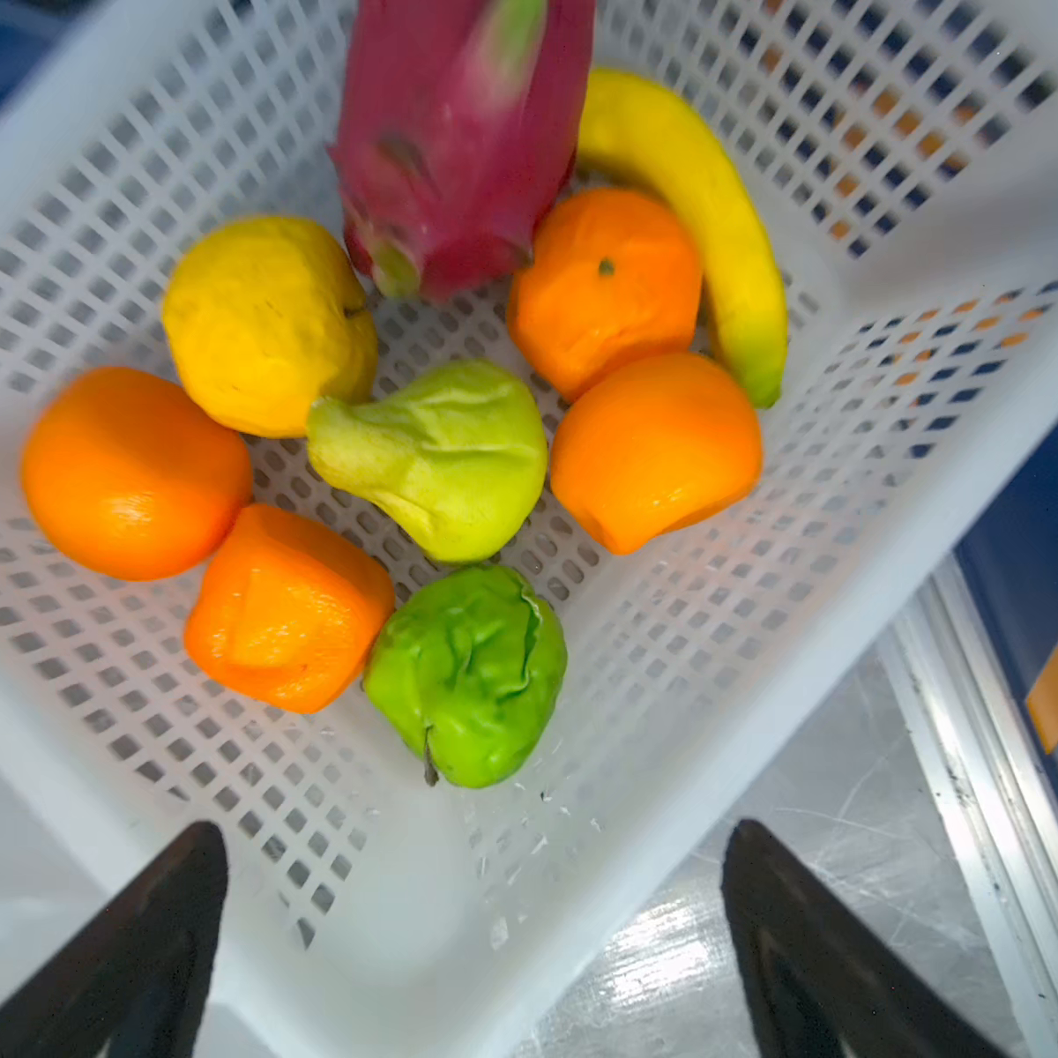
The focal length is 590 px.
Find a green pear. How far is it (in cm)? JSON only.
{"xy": [436, 453], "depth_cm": 19.6}
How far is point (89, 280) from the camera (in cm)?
20.9
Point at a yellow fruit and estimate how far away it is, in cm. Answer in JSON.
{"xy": [266, 314], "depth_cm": 19.2}
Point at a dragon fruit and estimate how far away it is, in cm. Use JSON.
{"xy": [466, 75], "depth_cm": 16.8}
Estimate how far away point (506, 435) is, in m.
0.200
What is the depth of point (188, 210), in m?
0.220
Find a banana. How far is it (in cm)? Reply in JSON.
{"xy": [648, 141], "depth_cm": 23.1}
